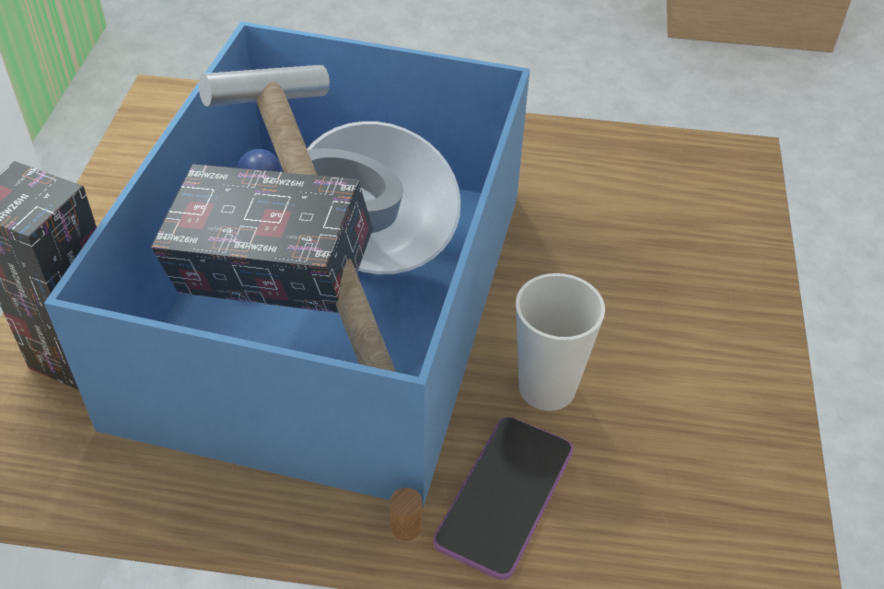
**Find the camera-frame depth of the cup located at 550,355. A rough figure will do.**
approx. 857 mm

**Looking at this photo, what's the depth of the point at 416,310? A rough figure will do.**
approx. 1002 mm

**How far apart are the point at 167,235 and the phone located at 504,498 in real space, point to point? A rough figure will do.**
approx. 352 mm

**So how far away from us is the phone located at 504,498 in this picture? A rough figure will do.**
approx. 856 mm

